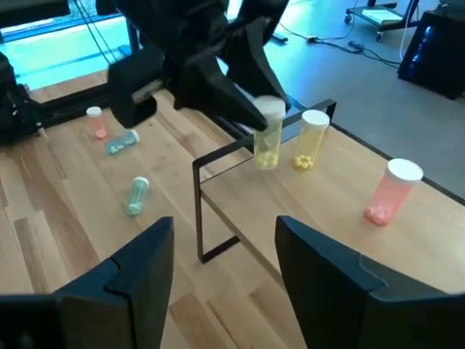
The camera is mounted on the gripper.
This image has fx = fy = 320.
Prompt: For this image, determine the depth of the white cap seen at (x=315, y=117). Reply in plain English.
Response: From where the picture was taken, the white cap seen at (x=315, y=117) is about 30.7 cm away.

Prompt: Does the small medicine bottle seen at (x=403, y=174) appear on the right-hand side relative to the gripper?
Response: Yes

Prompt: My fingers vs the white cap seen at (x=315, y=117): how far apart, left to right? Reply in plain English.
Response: To be in line with the white cap seen at (x=315, y=117), the fingertips should slide 10.1 cm right.

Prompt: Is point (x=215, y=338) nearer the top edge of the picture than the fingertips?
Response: No.

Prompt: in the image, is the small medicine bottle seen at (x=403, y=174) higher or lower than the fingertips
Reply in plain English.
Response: The small medicine bottle seen at (x=403, y=174) is higher in the image.

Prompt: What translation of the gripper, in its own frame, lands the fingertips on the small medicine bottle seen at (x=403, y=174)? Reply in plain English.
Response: In the end effector's own frame, reaching the small medicine bottle seen at (x=403, y=174) takes a move of 15.2 cm right, 3.2 cm down and 13.9 cm forward.

